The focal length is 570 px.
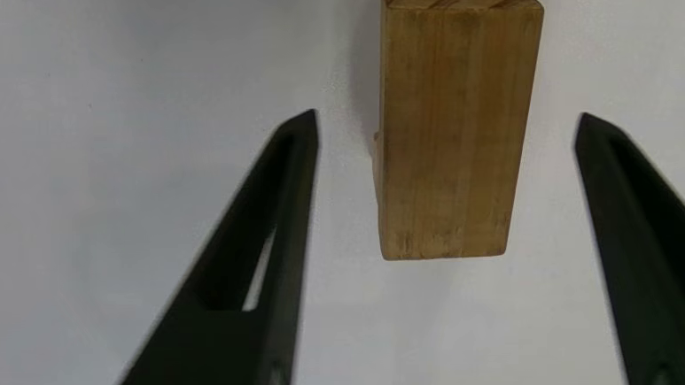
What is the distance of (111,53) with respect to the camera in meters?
0.154

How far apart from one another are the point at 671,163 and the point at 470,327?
0.094 m

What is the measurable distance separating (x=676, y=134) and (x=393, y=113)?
4.30 inches

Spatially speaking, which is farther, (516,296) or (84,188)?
(516,296)

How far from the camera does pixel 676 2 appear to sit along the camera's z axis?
15.6 cm

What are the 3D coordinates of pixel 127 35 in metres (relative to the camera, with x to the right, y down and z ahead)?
(-0.056, -0.041, 0.153)

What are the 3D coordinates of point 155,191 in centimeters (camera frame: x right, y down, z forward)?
(-5.6, -0.1, 17.8)

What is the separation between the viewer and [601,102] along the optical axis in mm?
171

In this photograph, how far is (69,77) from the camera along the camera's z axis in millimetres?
155

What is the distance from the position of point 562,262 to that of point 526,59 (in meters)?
0.105

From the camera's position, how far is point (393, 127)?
13.6cm

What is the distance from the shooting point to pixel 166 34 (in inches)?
6.06

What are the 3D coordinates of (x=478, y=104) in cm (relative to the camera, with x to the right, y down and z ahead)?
(3.2, -2.1, 13.2)

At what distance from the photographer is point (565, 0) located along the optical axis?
0.153 meters

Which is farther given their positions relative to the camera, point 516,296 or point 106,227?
point 516,296

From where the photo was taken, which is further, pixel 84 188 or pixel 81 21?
pixel 84 188

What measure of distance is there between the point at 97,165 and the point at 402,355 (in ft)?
0.427

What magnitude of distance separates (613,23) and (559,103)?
0.028 metres

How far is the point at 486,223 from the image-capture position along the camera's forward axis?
0.152 meters

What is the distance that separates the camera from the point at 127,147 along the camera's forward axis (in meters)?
0.170

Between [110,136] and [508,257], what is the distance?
0.135 m

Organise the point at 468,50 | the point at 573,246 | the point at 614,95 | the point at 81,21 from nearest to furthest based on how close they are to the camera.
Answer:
the point at 468,50, the point at 81,21, the point at 614,95, the point at 573,246

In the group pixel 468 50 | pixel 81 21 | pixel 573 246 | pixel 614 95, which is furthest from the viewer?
pixel 573 246
